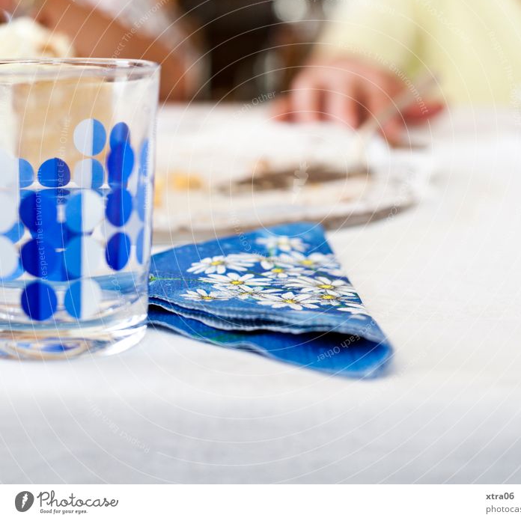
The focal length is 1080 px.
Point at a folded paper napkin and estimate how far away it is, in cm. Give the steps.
Pixel: (269, 299)
Edge pixels: (150, 268), (384, 335)
Apparent size = √((384 - 150)² + (335 - 268)²) = 243 px
True size ≈ 12.7 cm
Distance = focal length · true size / apparent size = 1080 · 12.7 / 243 = 56.4 cm
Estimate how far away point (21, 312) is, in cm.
52.9
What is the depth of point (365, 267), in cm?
62.5
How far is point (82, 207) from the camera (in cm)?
53.5
